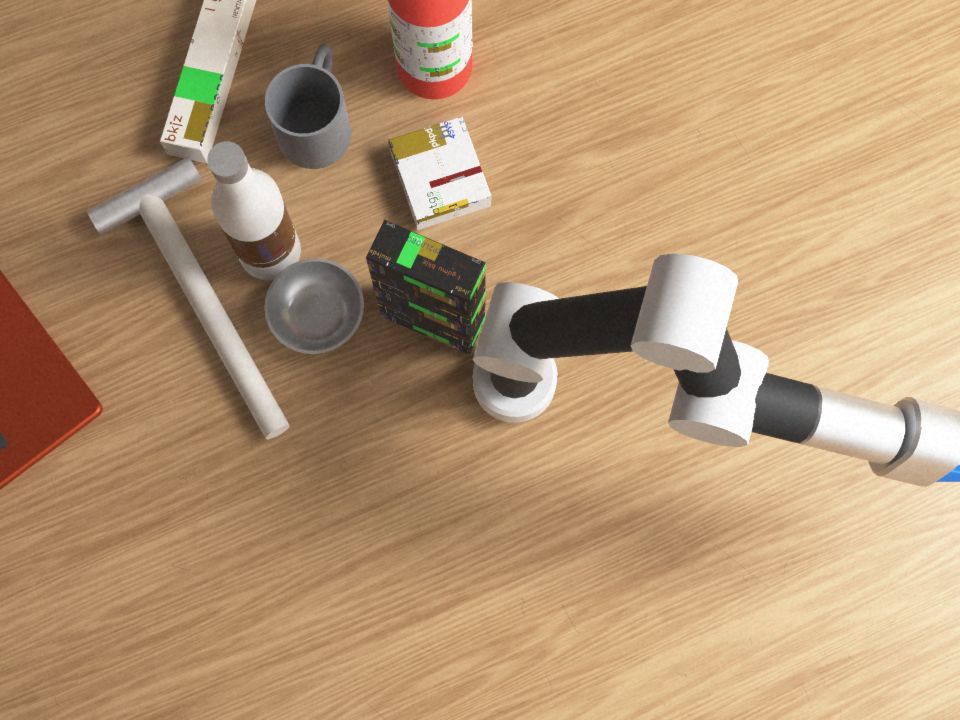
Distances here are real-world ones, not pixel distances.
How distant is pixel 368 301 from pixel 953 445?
0.557 m

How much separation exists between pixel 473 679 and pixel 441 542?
125 mm

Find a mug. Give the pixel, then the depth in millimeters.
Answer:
(309,111), 1354 millimeters

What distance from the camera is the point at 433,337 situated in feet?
4.248

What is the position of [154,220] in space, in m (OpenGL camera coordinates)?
(-0.309, 0.133, -1.305)

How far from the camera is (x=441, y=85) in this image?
1.332 m

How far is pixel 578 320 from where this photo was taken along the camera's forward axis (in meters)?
1.010

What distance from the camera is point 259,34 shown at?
137.9 cm

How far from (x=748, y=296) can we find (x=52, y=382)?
661 mm

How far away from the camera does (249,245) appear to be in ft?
3.987

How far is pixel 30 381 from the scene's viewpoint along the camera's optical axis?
128.1 cm

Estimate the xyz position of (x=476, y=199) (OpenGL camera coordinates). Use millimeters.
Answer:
(-3, 152, -1304)

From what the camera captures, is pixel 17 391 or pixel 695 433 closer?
pixel 695 433

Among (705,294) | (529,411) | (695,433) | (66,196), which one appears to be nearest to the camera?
(705,294)

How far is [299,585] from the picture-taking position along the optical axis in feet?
4.090

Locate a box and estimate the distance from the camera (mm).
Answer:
(440, 173), 1310 mm

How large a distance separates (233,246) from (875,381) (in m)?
0.609

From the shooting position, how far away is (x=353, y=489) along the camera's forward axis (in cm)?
126.8

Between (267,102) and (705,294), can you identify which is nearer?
(705,294)
